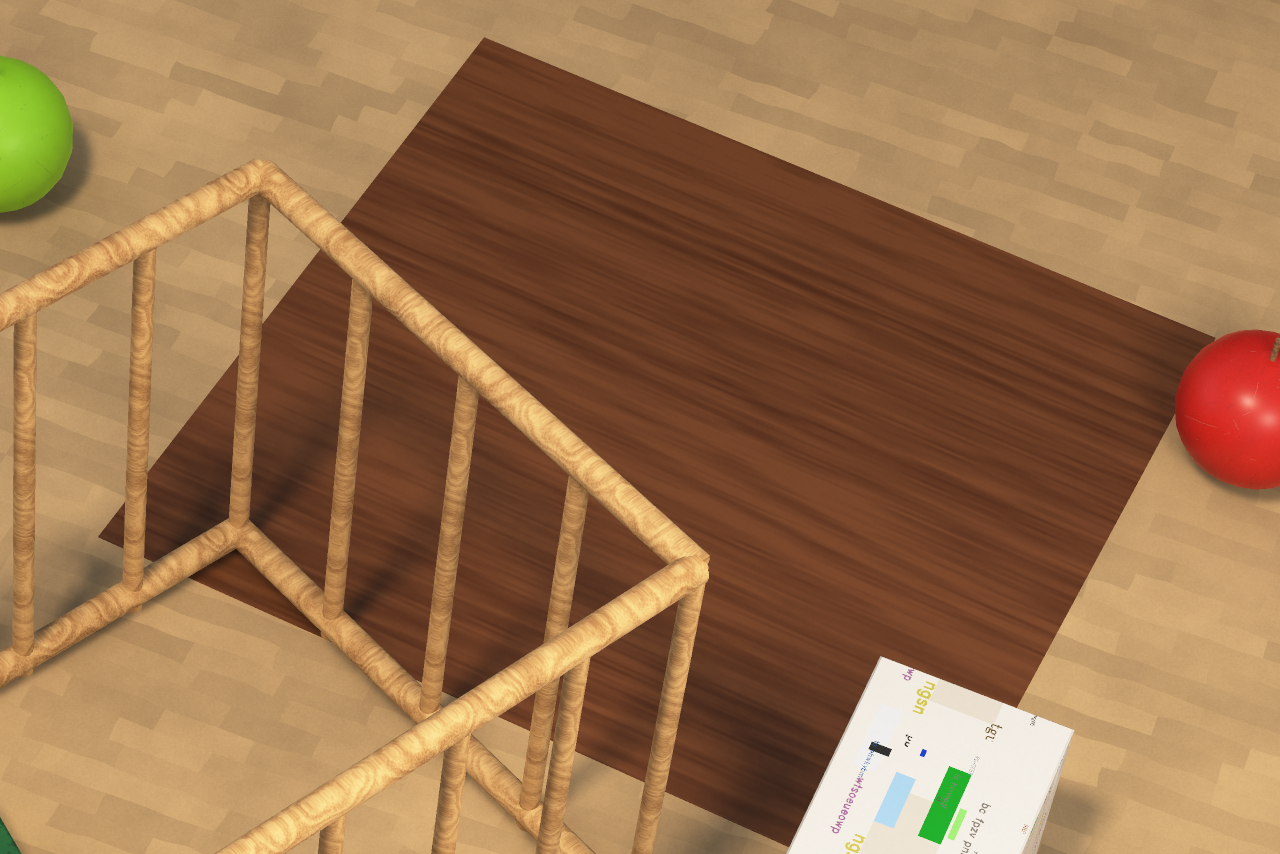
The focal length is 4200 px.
Work out how far the spot at pixel (333, 536) is from the camera's viewpoint.
Answer:
1.43 m
Please tell me the depth of the spot at pixel (648, 801) as seen from the camera.
Answer:
1.35 m
Estimate the distance between the camera and the spot at pixel (1199, 359).
Answer:
1.55 m
